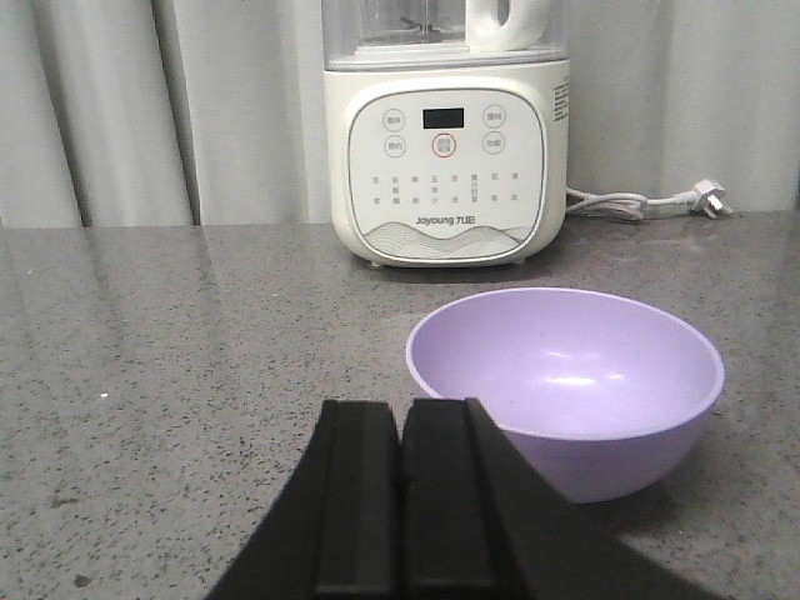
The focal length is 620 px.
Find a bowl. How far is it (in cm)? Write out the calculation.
Position in the image: (601, 384)
Opposite edges: (468, 298), (687, 453)
Apparent span = √((687 - 468)² + (453 - 298)²) = 268 px
Real span ≈ 12.9 cm
Depth = focal length × real span / apparent span = 620 × 12.9 / 268 = 29.8 cm
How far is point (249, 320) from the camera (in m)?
0.46
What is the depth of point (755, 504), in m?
0.26
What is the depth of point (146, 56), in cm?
64.1
